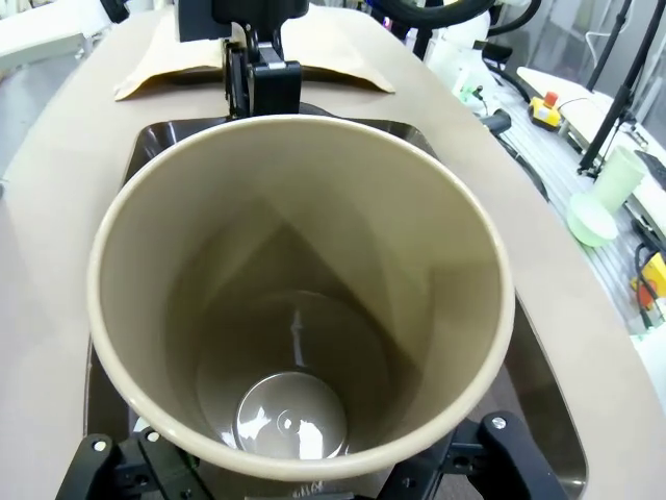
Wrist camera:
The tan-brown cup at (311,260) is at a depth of 15.3 centimetres.
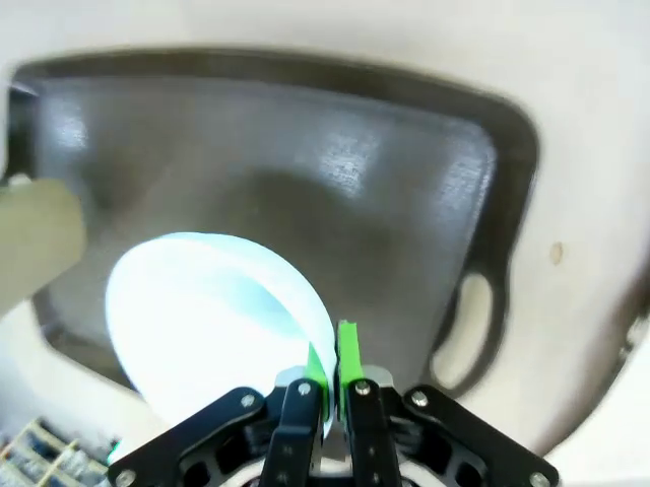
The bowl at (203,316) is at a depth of 17.0 centimetres.
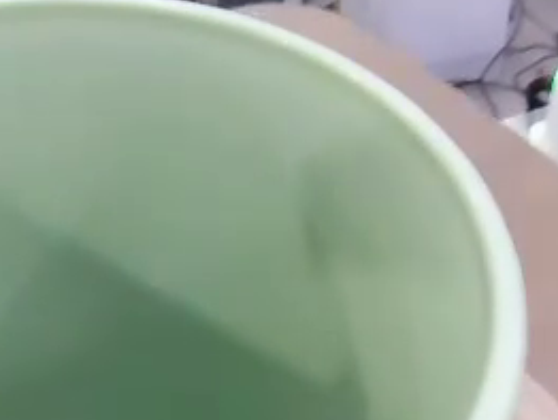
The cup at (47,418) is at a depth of 13.7 centimetres.
